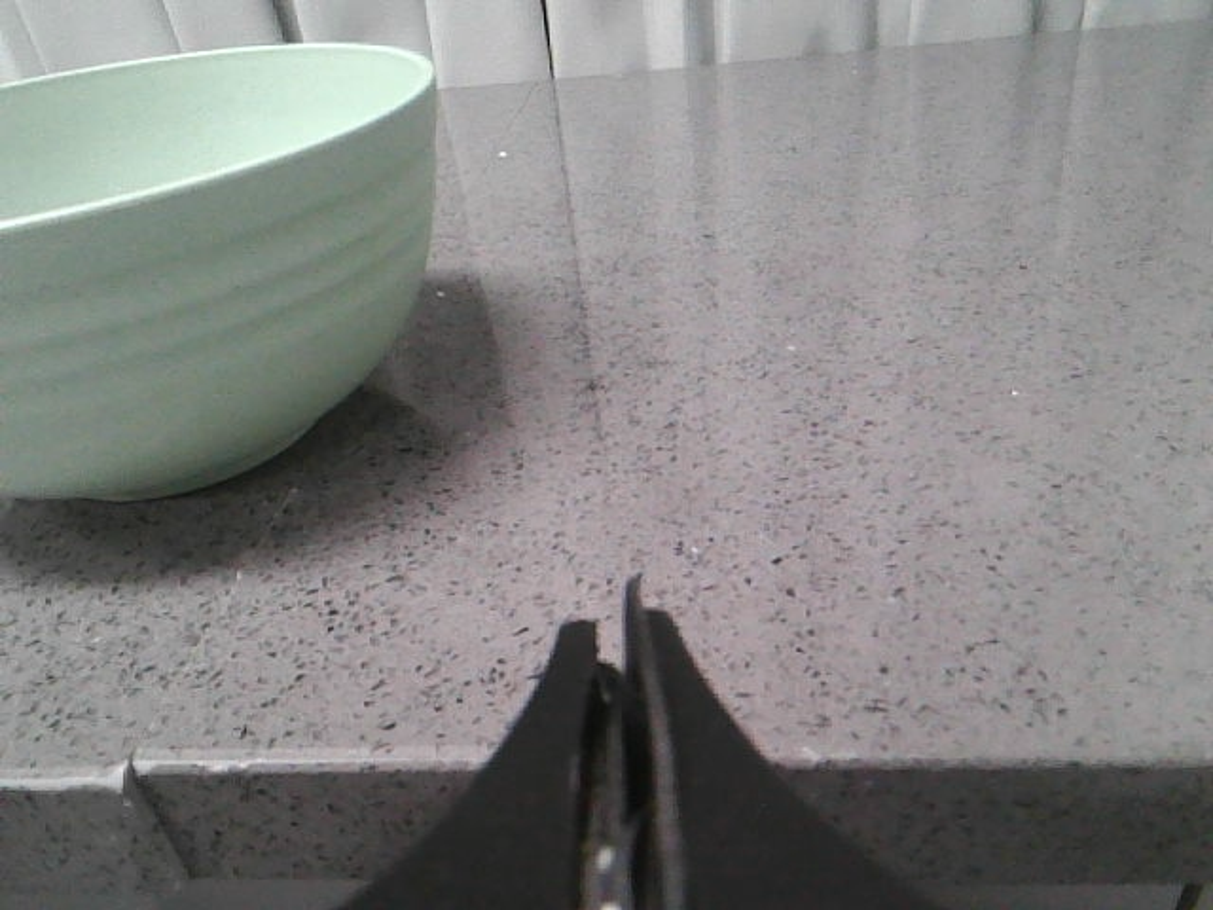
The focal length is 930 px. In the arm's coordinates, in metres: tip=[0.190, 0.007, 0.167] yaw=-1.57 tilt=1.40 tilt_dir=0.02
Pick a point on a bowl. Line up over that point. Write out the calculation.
Bowl: pixel (190, 266)
Going straight down, the gripper lands: below the picture
Error right in the picture ≈ -0.088 m
Error up in the picture ≈ 0.105 m
Picture right, in the arm's axes = (cos(yaw), sin(yaw)) = (cos(-1.57), sin(-1.57)) = (0.001, -1.000)
Picture up, in the arm's axes = (-sin(yaw), cos(yaw)) = (1.000, 0.001)
Move = error right × picture right + error up × picture up = -0.088 × (0.001, -1.000) + 0.105 × (1.000, 0.001) = (0.105, 0.088) m
Goal = tip + move = (0.190, 0.007) + (0.105, 0.088) = (0.295, 0.095) m
Distance to move = √(0.105² + 0.088²) = 0.137 m
Already lined up (within 0.02 m)? 0.137 ≥ 0.02, so no
